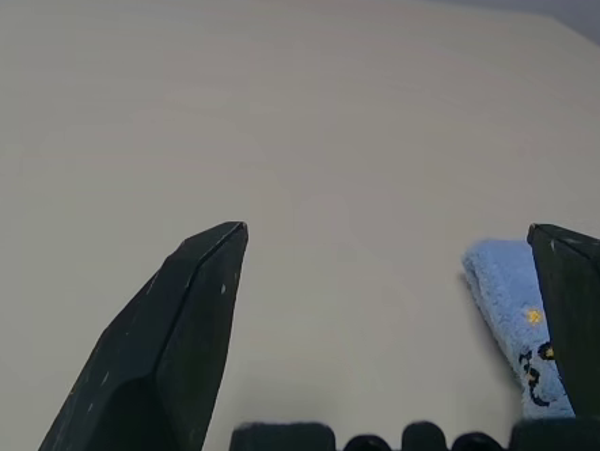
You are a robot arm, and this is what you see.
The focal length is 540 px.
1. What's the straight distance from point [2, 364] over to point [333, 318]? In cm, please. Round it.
around 12 cm
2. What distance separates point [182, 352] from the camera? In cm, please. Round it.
around 9 cm
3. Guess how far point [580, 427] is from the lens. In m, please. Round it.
around 0.06 m
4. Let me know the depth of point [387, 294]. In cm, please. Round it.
around 25 cm
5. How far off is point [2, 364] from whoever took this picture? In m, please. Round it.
around 0.19 m
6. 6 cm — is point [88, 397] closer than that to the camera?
no
